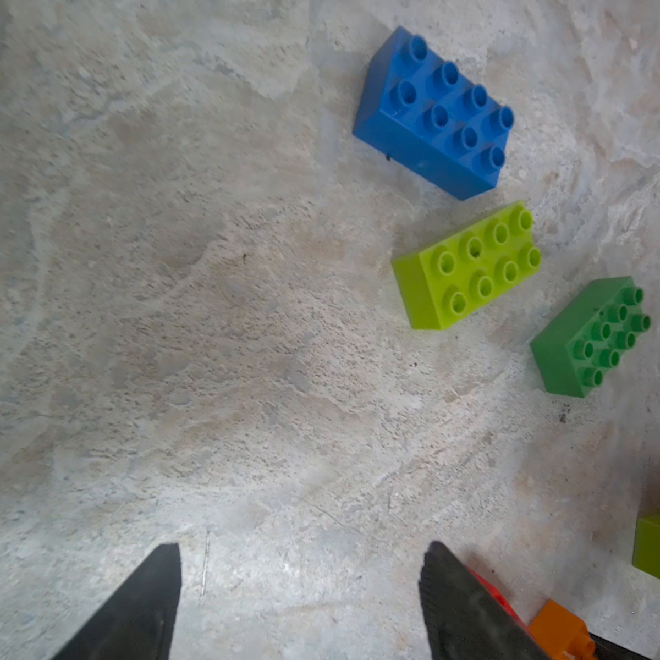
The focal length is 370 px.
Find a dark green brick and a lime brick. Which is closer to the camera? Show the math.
Dark green brick: at (590, 337), depth ≈ 18.5 cm
Lime brick: at (468, 266), depth ≈ 15.0 cm
Depths: 15.0 < 18.5
Closer to the camera: lime brick
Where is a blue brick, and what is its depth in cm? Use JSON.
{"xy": [434, 114], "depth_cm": 14.0}
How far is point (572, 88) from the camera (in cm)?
19.6
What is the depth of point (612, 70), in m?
0.207
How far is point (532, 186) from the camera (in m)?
0.189
